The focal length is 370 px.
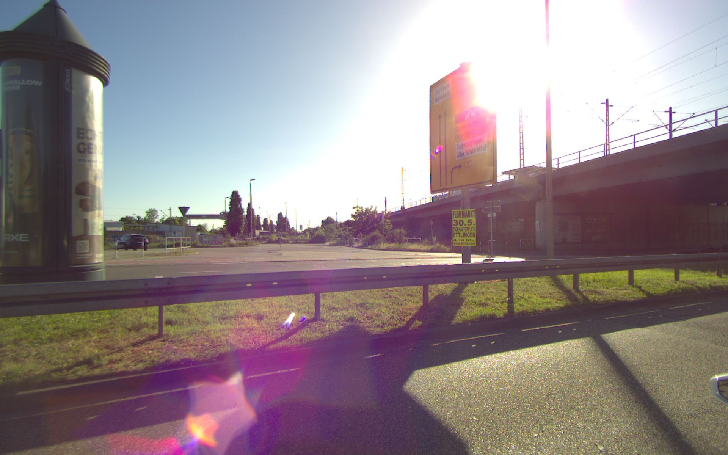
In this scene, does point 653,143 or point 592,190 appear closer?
point 653,143

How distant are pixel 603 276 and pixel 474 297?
4.63m

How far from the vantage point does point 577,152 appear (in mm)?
29127

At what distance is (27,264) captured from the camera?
20.4 ft

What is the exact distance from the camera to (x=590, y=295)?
275 inches

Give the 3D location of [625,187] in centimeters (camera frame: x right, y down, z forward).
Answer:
(2293, -362, 3311)

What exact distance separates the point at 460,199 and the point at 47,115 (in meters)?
52.4

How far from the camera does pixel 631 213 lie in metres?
39.5

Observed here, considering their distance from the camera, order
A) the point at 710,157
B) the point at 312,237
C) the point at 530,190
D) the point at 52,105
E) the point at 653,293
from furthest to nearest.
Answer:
1. the point at 312,237
2. the point at 530,190
3. the point at 710,157
4. the point at 653,293
5. the point at 52,105

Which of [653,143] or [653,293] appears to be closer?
[653,293]

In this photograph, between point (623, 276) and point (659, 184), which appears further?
point (659, 184)

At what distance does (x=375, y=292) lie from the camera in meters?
7.19

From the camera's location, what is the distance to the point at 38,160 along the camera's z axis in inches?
250

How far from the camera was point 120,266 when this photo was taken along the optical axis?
12.9 m

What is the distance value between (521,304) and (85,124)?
331 inches

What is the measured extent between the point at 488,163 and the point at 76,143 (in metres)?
8.26

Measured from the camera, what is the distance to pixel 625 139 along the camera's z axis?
2431 centimetres

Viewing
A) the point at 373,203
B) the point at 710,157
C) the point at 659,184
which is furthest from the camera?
the point at 373,203

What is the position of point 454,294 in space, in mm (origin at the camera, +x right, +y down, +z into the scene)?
(1626, 1143, 6950)

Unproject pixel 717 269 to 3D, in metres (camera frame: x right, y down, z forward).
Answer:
(10.52, 1.11, 11.20)

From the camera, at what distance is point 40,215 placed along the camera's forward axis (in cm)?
630

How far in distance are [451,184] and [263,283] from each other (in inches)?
254

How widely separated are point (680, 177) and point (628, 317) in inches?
1120
